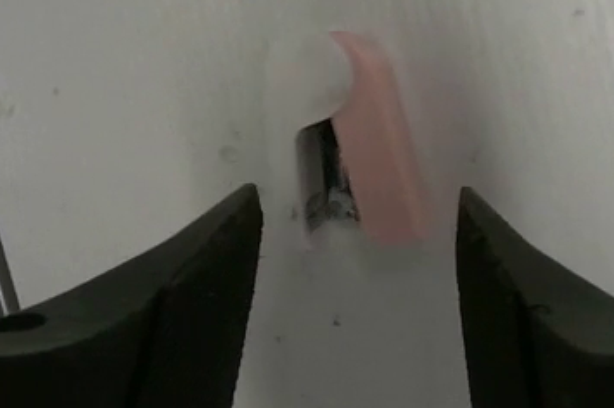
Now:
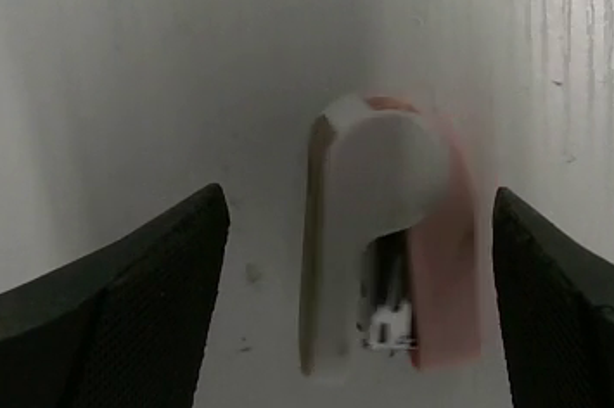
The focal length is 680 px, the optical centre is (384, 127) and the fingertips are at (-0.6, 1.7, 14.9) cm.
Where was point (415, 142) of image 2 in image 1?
[322, 54]
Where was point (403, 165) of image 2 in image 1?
[317, 70]
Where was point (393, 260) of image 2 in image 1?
[333, 149]
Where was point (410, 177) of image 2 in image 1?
[323, 80]
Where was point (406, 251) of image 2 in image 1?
[335, 138]
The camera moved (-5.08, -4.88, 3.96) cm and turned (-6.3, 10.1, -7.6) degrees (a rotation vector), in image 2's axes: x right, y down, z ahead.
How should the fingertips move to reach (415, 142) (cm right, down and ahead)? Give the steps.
Same point in image 1: (322, 54)
Lens distortion: small
With the camera's turn undone = (322, 54) rotated by (6.3, -10.1, 7.6) degrees = (212, -43)
Disparity in x = 212 − 415 = -203 px
Pixels from centre = 212 − 384 = -172 px
Depth = (focal length × move right − pixels from centre × move ahead) ÷ disparity = (680 × (-5.08) − (-172) × 3.96) ÷ (-203) = (-3454.4 − (-681.12)) ÷ (-203) = -2773.28 ÷ (-203) = 13.7 cm
Right of the camera = (x − centre x) × depth ÷ focal length = (415 − 384) × 13.7 ÷ 680 = 0.6 cm
Down from the camera = (y − centre y) × depth ÷ focal length = (142 − 127) × 13.7 ÷ 680 = 0.3 cm
Offset = (right, down, depth) − fingertips = (0.6, 0.3, 13.7) − (-0.6, 1.7, 14.9) = (1.2, -1.4, -1.2) cm
Is that point where the fingertips would close? no
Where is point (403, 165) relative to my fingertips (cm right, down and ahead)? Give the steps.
Same point in image 1: (317, 70)
Lens distortion: small
With the camera's turn undone = (317, 70) rotated by (6.3, -10.1, 7.6) degrees = (204, -27)
Disparity in x = 204 − 403 = -199 px
Pixels from centre = 204 − 384 = -180 px
Depth = (focal length × move right − pixels from centre × move ahead) ÷ disparity = (680 × (-5.08) − (-180) × 3.96) ÷ (-199) = (-3454.4 − (-712.8)) ÷ (-199) = -2741.6 ÷ (-199) = 13.8 cm
Right of the camera = (x − centre x) × depth ÷ focal length = (403 − 384) × 13.8 ÷ 680 = 0.4 cm
Down from the camera = (y − centre y) × depth ÷ focal length = (165 − 127) × 13.8 ÷ 680 = 0.8 cm
Offset = (right, down, depth) − fingertips = (0.4, 0.8, 13.8) − (-0.6, 1.7, 14.9) = (1.0, -0.9, -1.1) cm
Is that point where the fingertips would close? maybe
